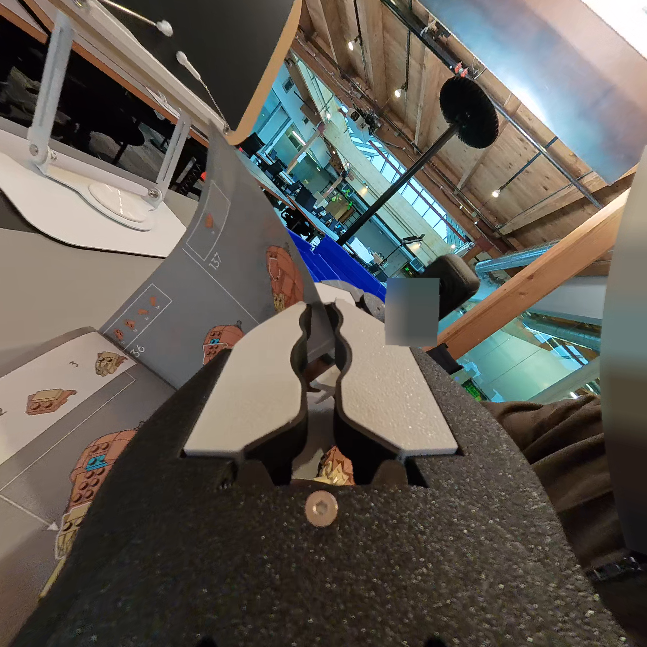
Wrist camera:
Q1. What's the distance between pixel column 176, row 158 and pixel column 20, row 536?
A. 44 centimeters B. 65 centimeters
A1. A.

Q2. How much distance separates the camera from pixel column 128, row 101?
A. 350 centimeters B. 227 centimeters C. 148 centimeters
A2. C.

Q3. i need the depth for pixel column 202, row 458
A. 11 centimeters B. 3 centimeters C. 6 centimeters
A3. C.

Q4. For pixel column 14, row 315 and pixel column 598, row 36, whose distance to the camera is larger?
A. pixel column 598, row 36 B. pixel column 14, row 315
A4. A.

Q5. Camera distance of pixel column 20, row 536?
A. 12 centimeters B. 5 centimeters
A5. A.

